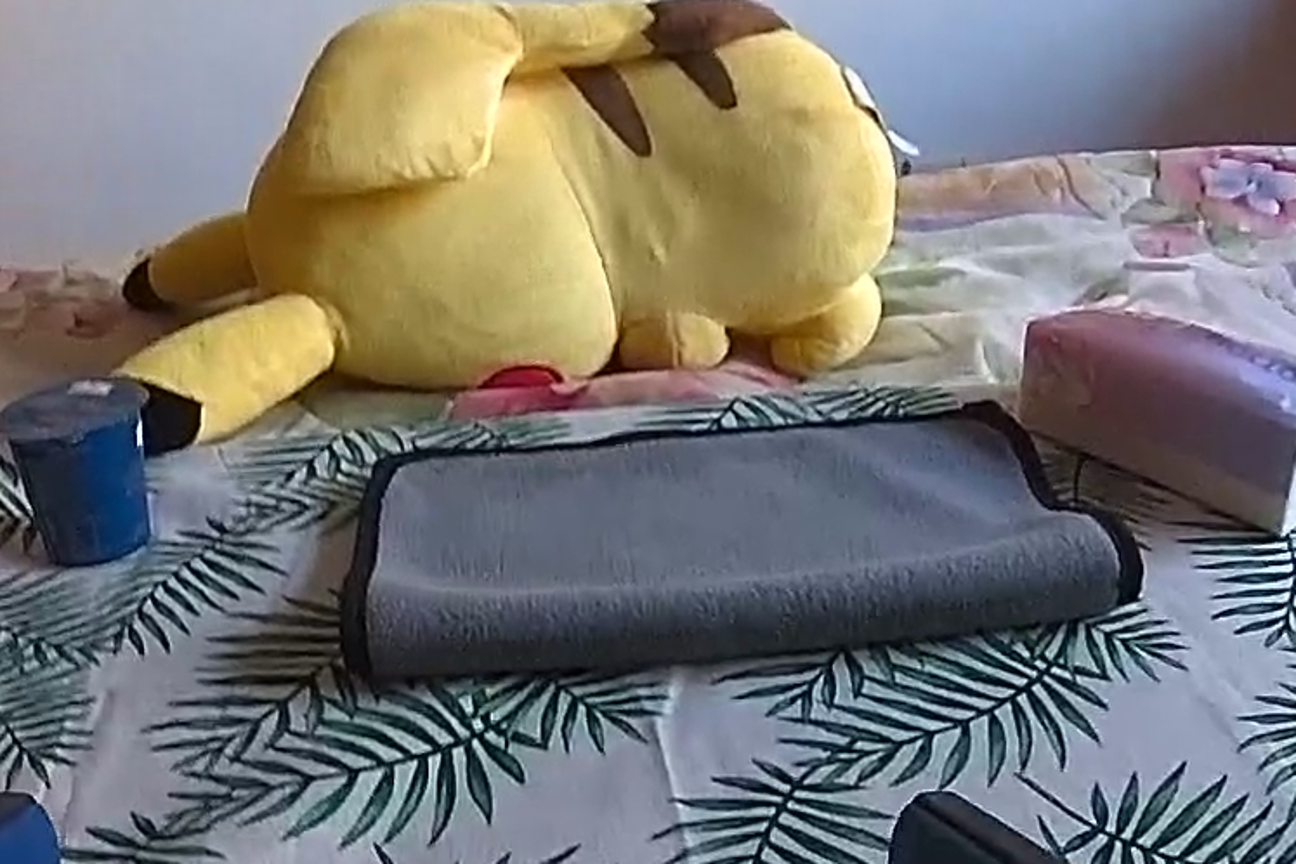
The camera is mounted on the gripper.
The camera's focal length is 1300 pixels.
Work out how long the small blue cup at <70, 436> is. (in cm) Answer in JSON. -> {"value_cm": 7.8}
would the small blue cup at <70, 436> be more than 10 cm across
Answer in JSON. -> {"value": false}
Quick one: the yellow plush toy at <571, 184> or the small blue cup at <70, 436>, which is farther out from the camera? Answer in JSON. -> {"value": "yellow plush toy"}
